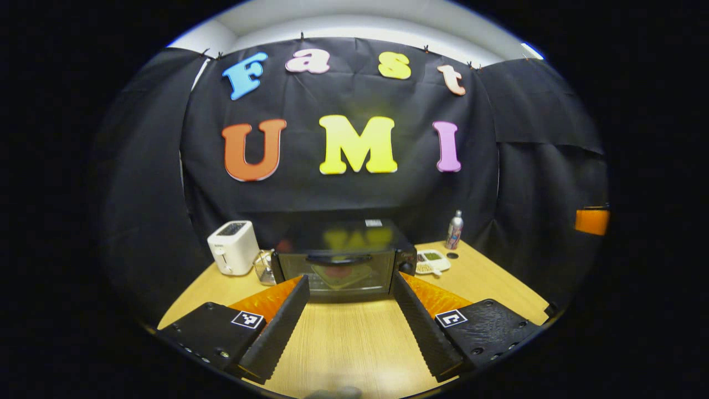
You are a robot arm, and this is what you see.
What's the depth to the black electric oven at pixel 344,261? Roughly 32.4 centimeters.
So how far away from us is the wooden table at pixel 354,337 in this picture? Close to 27.4 centimeters.
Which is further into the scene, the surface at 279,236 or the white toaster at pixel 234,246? The surface at 279,236 is deeper.
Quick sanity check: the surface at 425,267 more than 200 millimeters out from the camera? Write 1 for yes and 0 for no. 1
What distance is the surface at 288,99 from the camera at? 60.5 centimeters.
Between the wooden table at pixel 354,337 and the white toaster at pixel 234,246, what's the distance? It's about 42.8 centimeters.
